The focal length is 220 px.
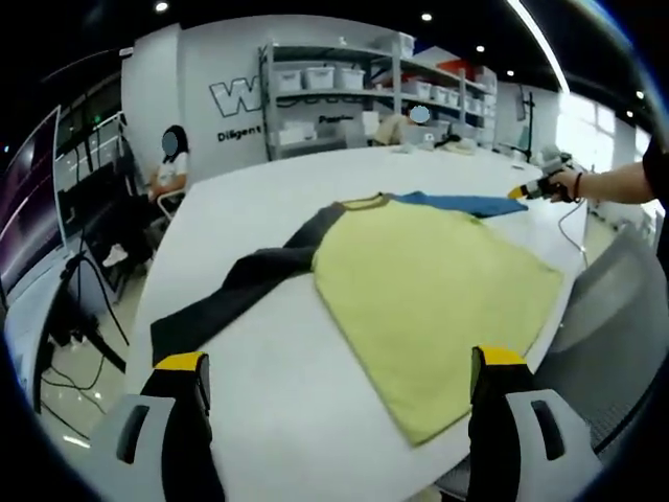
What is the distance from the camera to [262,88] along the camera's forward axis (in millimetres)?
1953

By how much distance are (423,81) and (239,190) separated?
153.06 inches

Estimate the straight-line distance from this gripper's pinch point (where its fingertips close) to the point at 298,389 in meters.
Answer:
0.090

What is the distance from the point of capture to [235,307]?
0.784 ft

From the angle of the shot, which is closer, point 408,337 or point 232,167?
point 408,337

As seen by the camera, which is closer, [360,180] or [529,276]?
[529,276]

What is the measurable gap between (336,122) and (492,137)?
12.290 feet

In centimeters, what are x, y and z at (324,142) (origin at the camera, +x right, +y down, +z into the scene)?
(-15.1, -112.4, 212.8)

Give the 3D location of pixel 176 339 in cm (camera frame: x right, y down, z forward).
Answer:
(-19.3, 10.5, 19.6)

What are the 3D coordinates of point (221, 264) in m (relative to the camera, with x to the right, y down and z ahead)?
(-0.193, 0.022, 0.327)

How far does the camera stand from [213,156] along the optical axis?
6.864 feet

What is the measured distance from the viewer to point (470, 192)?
55.2 cm

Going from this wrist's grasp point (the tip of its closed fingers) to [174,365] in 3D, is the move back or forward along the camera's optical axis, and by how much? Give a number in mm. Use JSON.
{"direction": "back", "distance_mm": 53}

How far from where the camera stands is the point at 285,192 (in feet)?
1.915

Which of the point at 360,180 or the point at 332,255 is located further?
the point at 360,180

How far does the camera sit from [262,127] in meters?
2.229

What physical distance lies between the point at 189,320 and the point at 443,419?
0.947 feet

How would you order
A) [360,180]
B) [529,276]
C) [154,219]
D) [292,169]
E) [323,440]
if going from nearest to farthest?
[323,440] → [529,276] → [360,180] → [292,169] → [154,219]

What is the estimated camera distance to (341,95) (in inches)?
96.15

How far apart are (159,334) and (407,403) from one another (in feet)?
0.952

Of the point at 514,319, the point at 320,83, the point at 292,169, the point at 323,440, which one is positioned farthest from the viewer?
the point at 320,83

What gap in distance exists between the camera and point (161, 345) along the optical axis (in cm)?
18.7

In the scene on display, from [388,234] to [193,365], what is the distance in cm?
33.3

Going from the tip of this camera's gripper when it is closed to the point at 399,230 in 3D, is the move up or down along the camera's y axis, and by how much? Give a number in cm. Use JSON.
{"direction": "up", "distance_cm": 8.5}

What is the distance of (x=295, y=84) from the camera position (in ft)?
5.555

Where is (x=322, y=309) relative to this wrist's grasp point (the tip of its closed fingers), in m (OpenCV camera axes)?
(-0.016, 0.016, 0.122)

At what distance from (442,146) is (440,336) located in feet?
4.718
